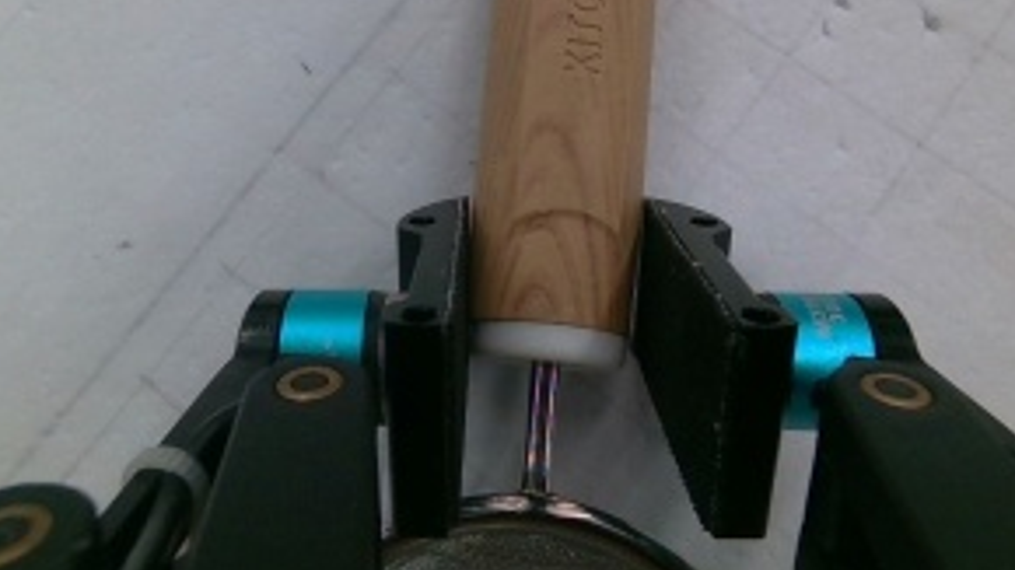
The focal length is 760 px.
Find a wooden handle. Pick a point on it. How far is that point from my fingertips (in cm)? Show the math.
Where the fingertips would meet: pixel (548, 277), depth ≈ 11.4 cm
Wooden handle: pixel (558, 197), depth ≈ 8.4 cm
Forward = object depth - fingertip depth = 8.4 - 11.4 = -3.0 cm
Right of the fingertips ≈ -0.1 cm
Down from the fingertips ≈ -1.1 cm
Distance = √(forward² + right² + down²) = √((-3.0)² + (-0.1)² + (-1.1)²) = 3.2 cm
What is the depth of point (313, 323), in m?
0.074
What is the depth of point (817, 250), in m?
0.112
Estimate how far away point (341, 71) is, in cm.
12.0
